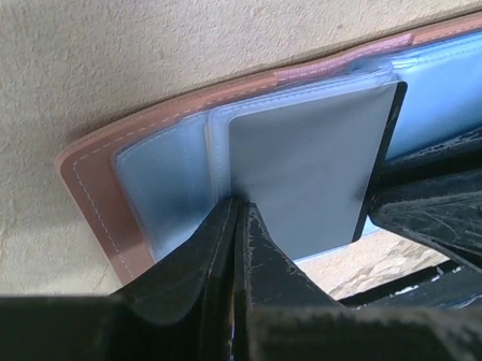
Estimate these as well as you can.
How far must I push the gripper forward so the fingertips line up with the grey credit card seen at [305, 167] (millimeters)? Still 9 mm.
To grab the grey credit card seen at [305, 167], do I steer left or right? My answer: right.
